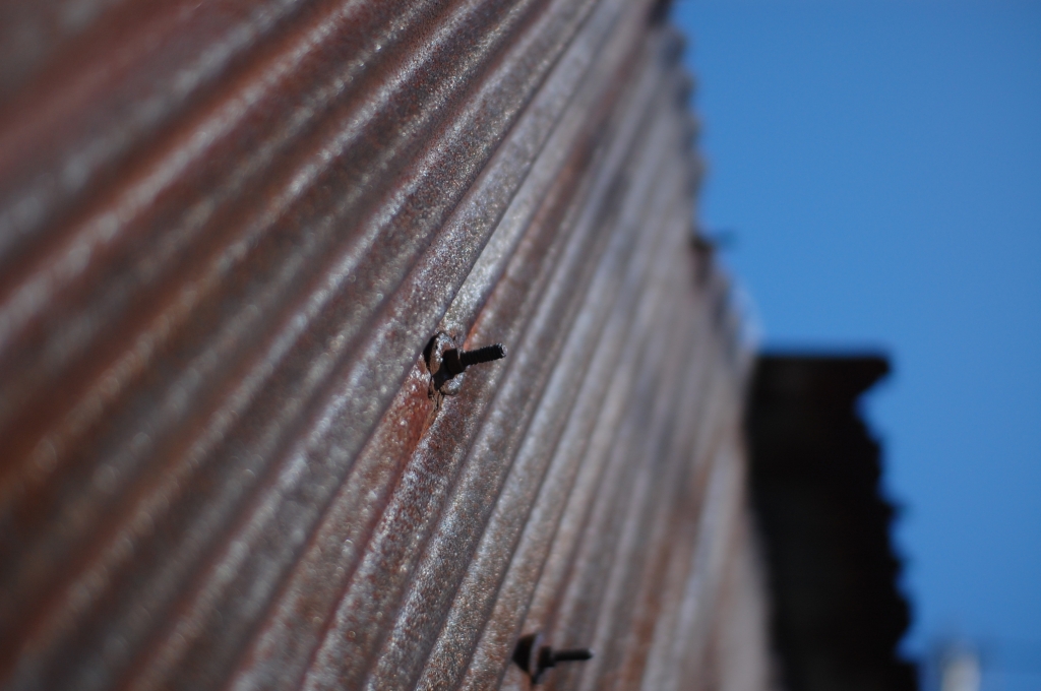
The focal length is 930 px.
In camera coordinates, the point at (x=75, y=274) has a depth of 24.9 cm.
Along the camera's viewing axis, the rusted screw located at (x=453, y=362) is 38.3 cm out.
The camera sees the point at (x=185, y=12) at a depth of 29.2 cm.
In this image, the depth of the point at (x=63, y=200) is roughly 24.8 cm.
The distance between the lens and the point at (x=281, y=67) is 31.8 cm.
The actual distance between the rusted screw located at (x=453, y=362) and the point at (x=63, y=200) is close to 17.1 cm.
